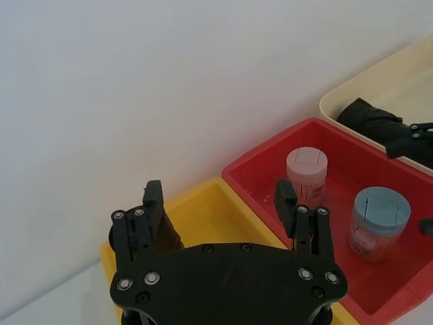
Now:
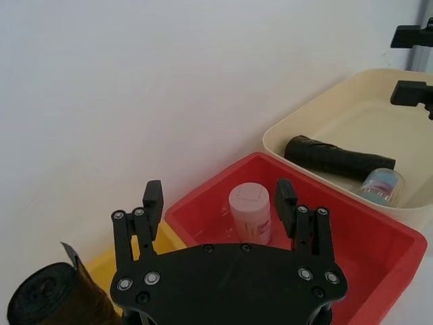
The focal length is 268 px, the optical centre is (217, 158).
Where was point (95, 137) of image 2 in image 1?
[162, 96]
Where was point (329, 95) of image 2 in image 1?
[394, 59]
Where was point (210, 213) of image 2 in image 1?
[263, 175]
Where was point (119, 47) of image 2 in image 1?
[189, 6]
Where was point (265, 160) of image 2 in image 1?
[321, 126]
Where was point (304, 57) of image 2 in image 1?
[372, 15]
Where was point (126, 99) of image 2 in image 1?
[192, 59]
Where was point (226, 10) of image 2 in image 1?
out of view
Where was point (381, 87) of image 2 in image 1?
out of view
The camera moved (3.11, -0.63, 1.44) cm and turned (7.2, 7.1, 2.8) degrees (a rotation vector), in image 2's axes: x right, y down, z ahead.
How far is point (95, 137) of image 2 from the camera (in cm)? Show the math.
In image 1: (162, 96)
Lens distortion: small
With the camera's turn undone = (162, 96) rotated by (-7.2, -7.1, -2.8) degrees = (126, 133)
Disparity in x = 126 - 95 = 31 px
Pixels from centre = 126 - 217 = -91 px
Depth = (focal length * move right - pixels from centre * move ahead) / disparity = (268 * 3.11 - (-91) * 1.44) / 31 = (833.48 - (-131.04)) / 31 = 964.52 / 31 = 31.1 cm
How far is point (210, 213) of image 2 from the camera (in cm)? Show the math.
In image 1: (263, 175)
Lens distortion: small
With the camera's turn undone = (263, 175) rotated by (-7.2, -7.1, -2.8) degrees = (231, 207)
Disparity in x = 231 - 210 = 21 px
Pixels from centre = 231 - 217 = 14 px
Depth = (focal length * move right - pixels from centre * move ahead) / disparity = (268 * 3.11 - 14 * 1.44) / 21 = (833.48 - 20.16) / 21 = 813.32 / 21 = 38.7 cm
